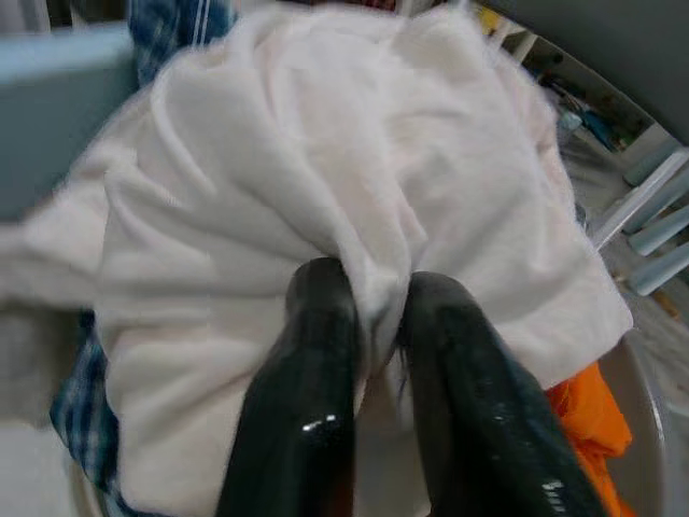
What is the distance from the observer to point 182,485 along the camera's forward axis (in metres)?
0.097

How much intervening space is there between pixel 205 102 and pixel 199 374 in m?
0.071

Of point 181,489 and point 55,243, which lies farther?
point 55,243

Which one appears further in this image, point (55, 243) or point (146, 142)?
point (55, 243)

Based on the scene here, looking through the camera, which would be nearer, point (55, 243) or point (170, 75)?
point (170, 75)

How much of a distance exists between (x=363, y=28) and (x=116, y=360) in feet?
0.451

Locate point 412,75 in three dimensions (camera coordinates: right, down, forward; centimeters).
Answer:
(2.1, -5.6, 13.6)

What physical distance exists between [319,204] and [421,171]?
31 millimetres

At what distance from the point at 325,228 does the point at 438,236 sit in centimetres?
3.0

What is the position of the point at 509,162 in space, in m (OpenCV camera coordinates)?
(0.044, -0.025, 0.117)

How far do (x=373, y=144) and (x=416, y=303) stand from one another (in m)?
0.045

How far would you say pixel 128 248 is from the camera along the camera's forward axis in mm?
122

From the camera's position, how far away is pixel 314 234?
97mm

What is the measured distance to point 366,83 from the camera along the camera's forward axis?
12.7 centimetres

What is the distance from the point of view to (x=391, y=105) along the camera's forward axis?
0.411ft

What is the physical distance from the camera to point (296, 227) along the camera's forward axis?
0.101 metres

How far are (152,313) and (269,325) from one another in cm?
3.5

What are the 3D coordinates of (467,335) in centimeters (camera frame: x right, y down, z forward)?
(1.9, 1.3, 6.9)

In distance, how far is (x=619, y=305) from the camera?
0.398 ft

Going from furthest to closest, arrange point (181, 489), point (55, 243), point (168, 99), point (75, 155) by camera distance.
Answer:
point (75, 155) > point (55, 243) > point (168, 99) > point (181, 489)

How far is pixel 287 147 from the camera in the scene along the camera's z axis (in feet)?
0.341

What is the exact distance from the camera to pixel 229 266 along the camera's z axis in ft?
0.368

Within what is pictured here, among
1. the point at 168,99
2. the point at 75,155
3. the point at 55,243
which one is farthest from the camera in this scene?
the point at 75,155
